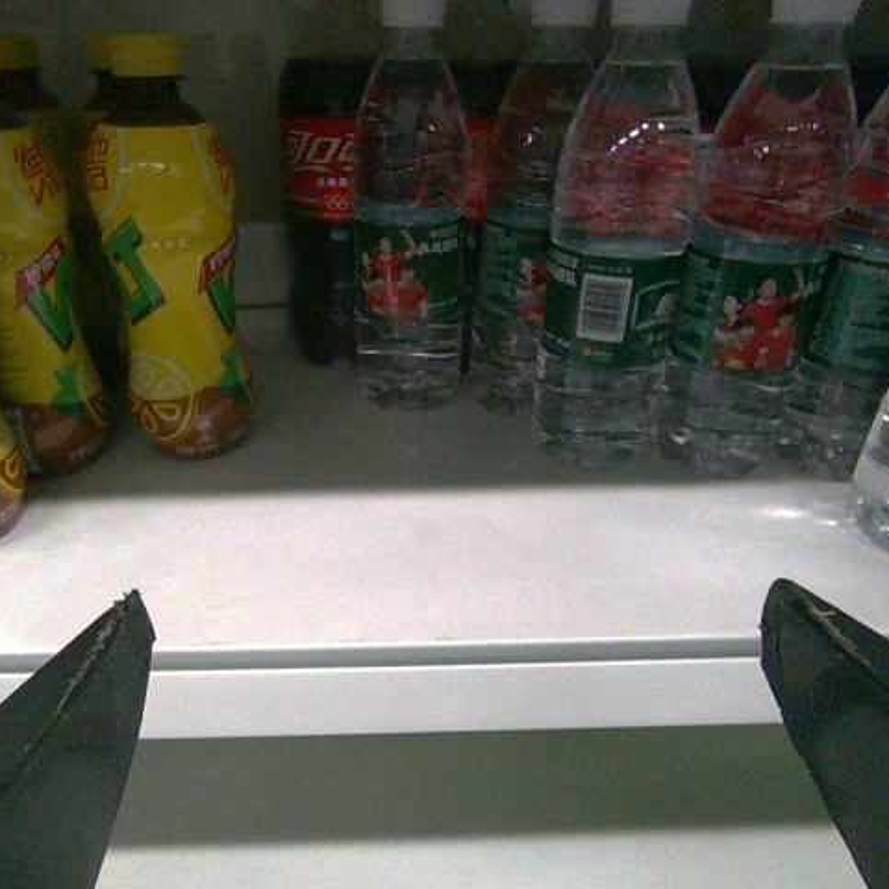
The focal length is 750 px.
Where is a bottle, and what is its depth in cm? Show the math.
Location: (412, 143)
Opposite edges: (354, 204), (462, 204)
Apparent span = 462 - 354 = 108 px
Real span ≈ 5.9 cm
Distance = focal length * real span / apparent span = 750 * 5.9 / 108 = 41.0 cm
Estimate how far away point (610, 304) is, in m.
0.350
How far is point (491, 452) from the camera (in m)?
0.418
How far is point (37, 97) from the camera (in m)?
0.359
